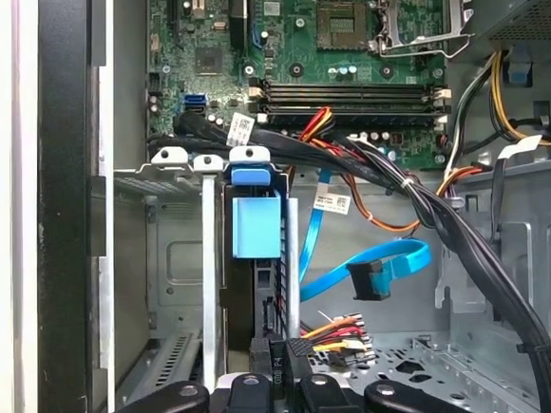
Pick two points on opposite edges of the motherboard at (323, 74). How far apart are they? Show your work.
Actual size: about 24.1 cm
Edges: (148, 74), (445, 74)
Apparent size = 445 - 148 = 297 px
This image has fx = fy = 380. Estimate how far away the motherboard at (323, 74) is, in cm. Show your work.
Depth = focal length * actual size / apparent size = 380 * 24.1 / 297 = 30.8 cm
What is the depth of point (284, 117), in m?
0.281
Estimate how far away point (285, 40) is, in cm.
30.8
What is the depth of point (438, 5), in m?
0.310
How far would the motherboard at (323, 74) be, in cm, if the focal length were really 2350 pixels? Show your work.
Depth = focal length * actual size / apparent size = 2350 * 24.1 / 297 = 190.7 cm
